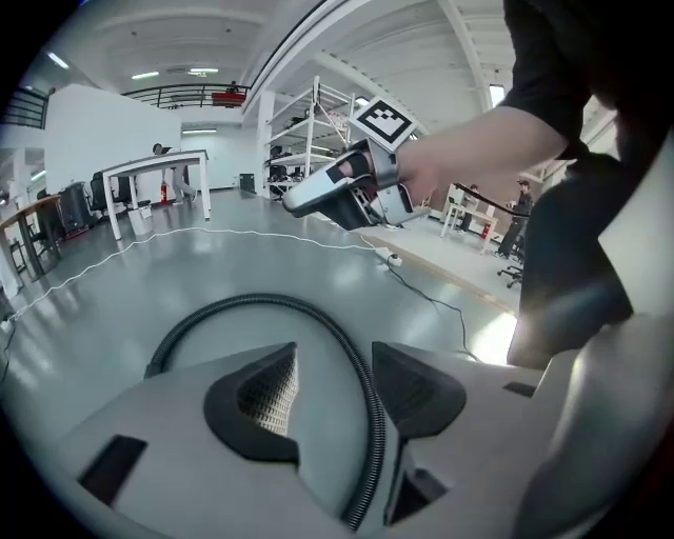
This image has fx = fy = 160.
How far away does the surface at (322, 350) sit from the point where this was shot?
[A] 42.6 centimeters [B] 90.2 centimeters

[A] 42.6 centimeters

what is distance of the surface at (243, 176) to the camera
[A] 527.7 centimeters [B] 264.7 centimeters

[A] 527.7 centimeters

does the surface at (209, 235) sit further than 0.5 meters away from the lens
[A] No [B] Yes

[B] Yes

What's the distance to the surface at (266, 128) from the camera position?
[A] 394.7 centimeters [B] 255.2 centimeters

[B] 255.2 centimeters

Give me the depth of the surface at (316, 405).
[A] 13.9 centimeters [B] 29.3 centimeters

[B] 29.3 centimeters

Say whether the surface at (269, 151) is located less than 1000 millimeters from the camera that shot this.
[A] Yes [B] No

[B] No

